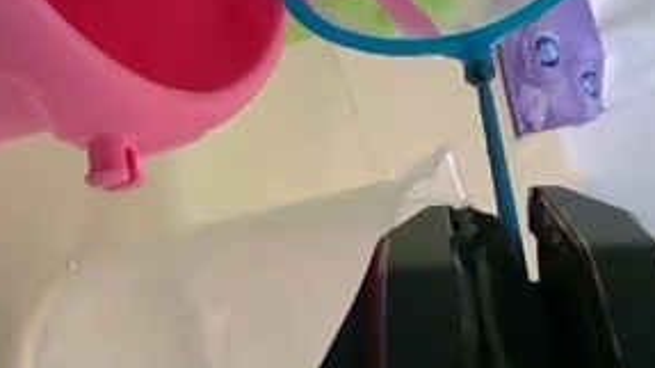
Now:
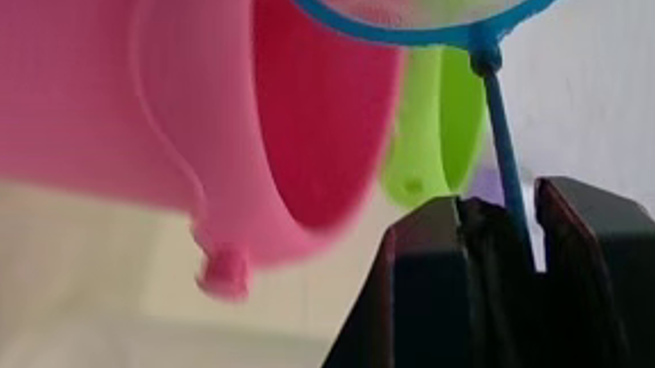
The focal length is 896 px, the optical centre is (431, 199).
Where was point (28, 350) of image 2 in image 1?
[51, 300]
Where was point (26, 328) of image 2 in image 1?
[45, 280]
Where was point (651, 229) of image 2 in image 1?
on the gripper
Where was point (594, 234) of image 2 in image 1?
on the gripper
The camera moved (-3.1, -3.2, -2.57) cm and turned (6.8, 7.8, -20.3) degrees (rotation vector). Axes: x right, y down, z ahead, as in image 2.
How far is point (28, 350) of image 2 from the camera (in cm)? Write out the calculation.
Same point in image 1: (51, 300)
Lens distortion: small
With the camera's turn undone = (51, 300) rotated by (-6.8, -7.8, 20.3) degrees = (-139, 245)
Parallax in x = -139 - 28 = -167 px
Pixels from centre = -139 - 431 = -570 px
Depth = (focal length * move right - pixels from centre * move ahead) / parallax = (896 * (-3.1) - (-570) * (-2.57)) / (-167) = (-2777.6 - 1464.9) / (-167) = -4242.5 / (-167) = 25.4 cm
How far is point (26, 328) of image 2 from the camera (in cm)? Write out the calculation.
Same point in image 1: (45, 280)
Lens distortion: small
With the camera's turn undone = (45, 280) rotated by (-6.8, -7.8, 20.3) degrees = (-136, 222)
Parallax in x = -136 - 26 = -162 px
Pixels from centre = -136 - 431 = -567 px
Depth = (focal length * move right - pixels from centre * move ahead) / parallax = (896 * (-3.1) - (-567) * (-2.57)) / (-162) = (-2777.6 - 1457.19) / (-162) = -4234.79 / (-162) = 26.1 cm
